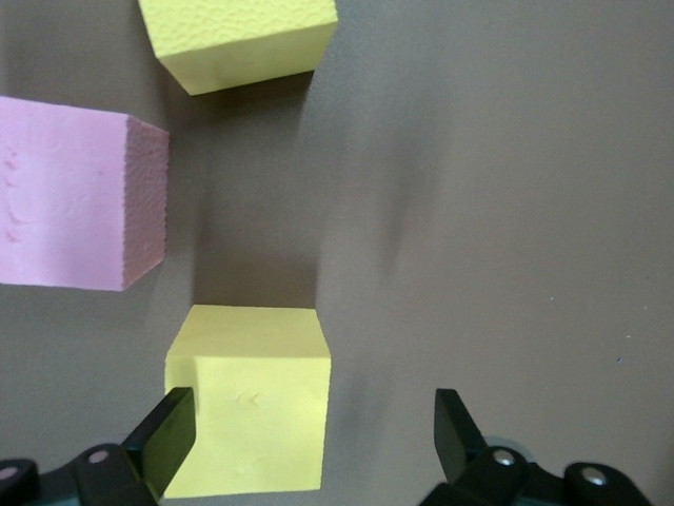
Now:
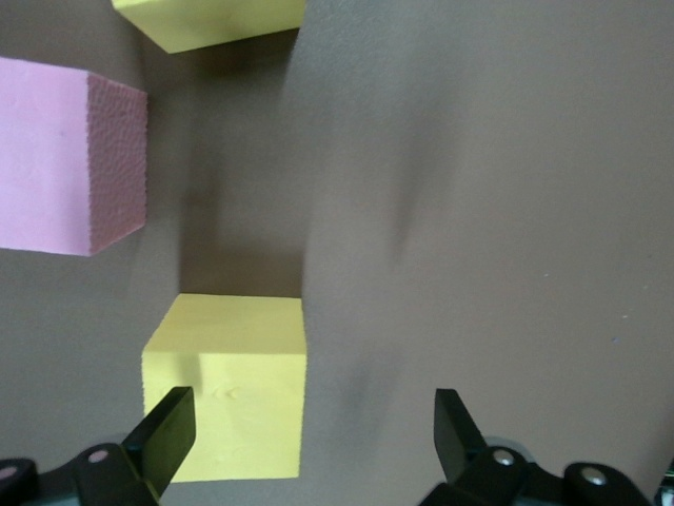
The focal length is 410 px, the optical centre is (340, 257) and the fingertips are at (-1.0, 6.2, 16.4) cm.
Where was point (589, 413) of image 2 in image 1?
[595, 426]
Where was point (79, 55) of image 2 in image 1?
[106, 98]
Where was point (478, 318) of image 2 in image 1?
[481, 336]
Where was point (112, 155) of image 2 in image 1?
[141, 192]
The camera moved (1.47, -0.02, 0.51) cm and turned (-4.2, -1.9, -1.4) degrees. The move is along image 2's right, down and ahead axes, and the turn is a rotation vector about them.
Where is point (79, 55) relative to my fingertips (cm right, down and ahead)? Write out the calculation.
Same point in image 1: (106, 98)
Lens distortion: small
Without the rotation = (106, 98) rotated by (4.2, 1.9, 1.4) degrees = (121, 60)
Disparity in x = 121 - 79 = 42 px
Pixels from centre = 121 - 340 = -219 px
Depth = (focal length * move right - pixels from centre * move ahead) / disparity = (410 * 1.47 - (-219) * 0.51) / 42 = (602.7 - (-111.69)) / 42 = 714.39 / 42 = 17.0 cm
Right of the camera ≈ -11.0 cm
Down from the camera ≈ -8.5 cm
Offset = (right, down, depth) - fingertips = (-11.0, -8.5, 17.0) - (-1.0, 6.2, 16.4) = (-10.0, -14.7, 0.6) cm
Between the fingers? no
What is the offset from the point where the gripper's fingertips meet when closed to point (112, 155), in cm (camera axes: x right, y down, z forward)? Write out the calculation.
Same point in image 1: (141, 192)
Lens distortion: small
Without the rotation = (141, 192) rotated by (4.2, 1.9, 1.4) degrees = (157, 157)
Disparity in x = 157 - 112 = 45 px
Pixels from centre = 157 - 340 = -183 px
Depth = (focal length * move right - pixels from centre * move ahead) / disparity = (410 * 1.47 - (-183) * 0.51) / 45 = (602.7 - (-93.33)) / 45 = 696.03 / 45 = 15.5 cm
Right of the camera = (x - centre x) * depth / focal length = (112 - 340) * 15.5 / 410 = -8.6 cm
Down from the camera = (y - centre y) * depth / focal length = (155 - 257) * 15.5 / 410 = -3.9 cm
Offset = (right, down, depth) - fingertips = (-8.6, -3.9, 15.5) - (-1.0, 6.2, 16.4) = (-7.6, -10.1, -0.9) cm
Between the fingers? no
